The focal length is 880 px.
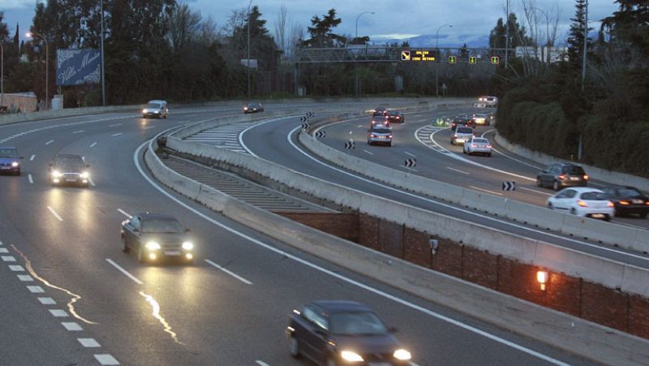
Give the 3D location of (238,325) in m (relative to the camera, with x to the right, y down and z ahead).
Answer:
(-1.72, 2.86, 17.64)

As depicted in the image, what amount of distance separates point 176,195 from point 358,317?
25992 millimetres

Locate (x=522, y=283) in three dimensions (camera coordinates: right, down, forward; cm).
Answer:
(572, 290, 2538)

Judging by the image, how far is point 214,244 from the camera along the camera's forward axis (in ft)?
91.5

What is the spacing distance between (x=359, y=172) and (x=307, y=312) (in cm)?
3541

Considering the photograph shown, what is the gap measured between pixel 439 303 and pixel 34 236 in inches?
550

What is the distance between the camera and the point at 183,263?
80.6 feet

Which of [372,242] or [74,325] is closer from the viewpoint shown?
[74,325]

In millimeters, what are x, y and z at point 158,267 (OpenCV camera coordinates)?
(-4547, 2312, 24125)

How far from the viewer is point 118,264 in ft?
78.6

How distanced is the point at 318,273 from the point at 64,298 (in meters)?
7.14

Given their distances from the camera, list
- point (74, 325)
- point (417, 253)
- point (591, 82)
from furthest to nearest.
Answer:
point (591, 82)
point (417, 253)
point (74, 325)

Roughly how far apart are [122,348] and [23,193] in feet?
80.7

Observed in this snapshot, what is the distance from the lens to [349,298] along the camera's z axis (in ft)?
68.5

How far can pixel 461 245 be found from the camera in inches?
1128

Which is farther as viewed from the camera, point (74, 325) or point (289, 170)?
point (289, 170)

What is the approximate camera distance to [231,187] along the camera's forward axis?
4356 cm

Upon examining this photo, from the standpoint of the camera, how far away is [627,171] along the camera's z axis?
52875 mm

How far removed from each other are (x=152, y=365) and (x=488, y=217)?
23647 millimetres

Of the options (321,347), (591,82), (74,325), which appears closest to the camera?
(321,347)

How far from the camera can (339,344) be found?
13750 millimetres

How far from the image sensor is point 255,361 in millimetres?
15094

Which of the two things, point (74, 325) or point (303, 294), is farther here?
point (303, 294)
